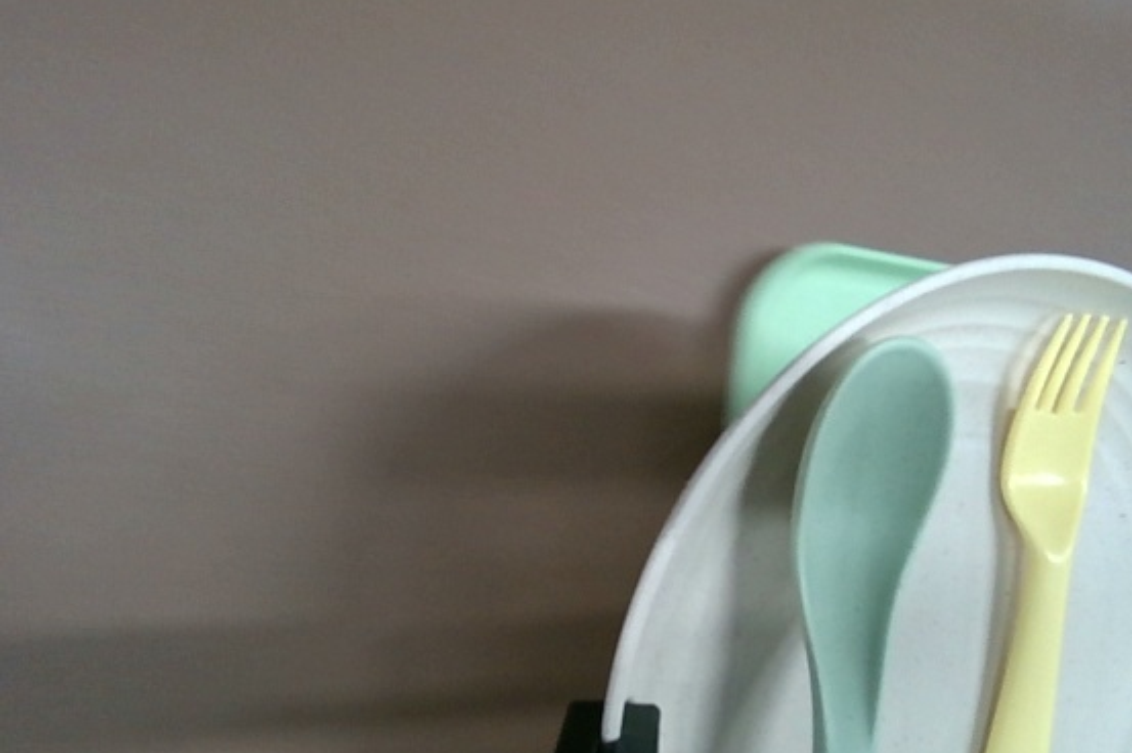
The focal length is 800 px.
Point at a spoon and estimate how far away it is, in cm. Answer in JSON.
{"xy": [881, 436], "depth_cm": 16.8}
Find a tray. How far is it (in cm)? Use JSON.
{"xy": [815, 287], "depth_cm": 27.3}
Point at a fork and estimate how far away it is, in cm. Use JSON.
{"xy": [1057, 416], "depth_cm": 20.7}
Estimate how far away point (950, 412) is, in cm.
17.7
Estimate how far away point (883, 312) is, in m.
0.16
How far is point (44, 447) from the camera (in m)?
0.20
